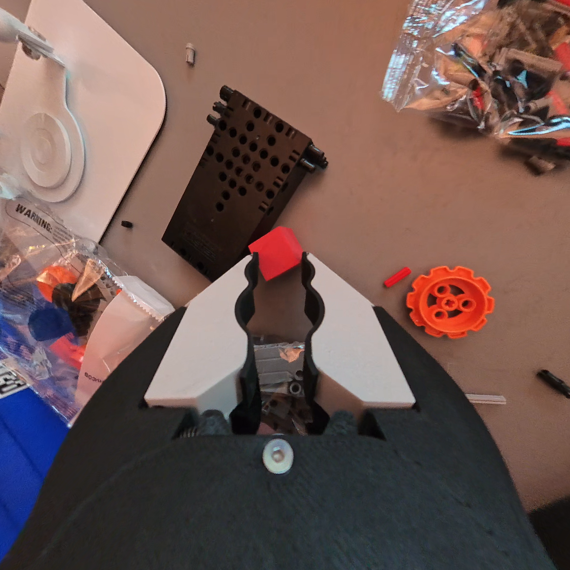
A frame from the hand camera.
Determine the distance from the surface at column 374, row 397 to the surface at column 22, row 11.
Answer: approximately 39.8 centimetres
Which one is closer up, the surface at column 374, row 397 or the surface at column 22, row 11?
Answer: the surface at column 374, row 397
how far away is the surface at column 242, row 161 from the camera in this shot
Answer: approximately 14.7 centimetres
More than 32 centimetres between the camera and the surface at column 287, row 337? True or false?
Answer: false
In this picture, how far from the camera is the surface at column 556, row 517?
Answer: approximately 14.1 centimetres
What distance separates the surface at column 556, row 517 from the surface at column 287, row 337?
Answer: approximately 17.6 centimetres
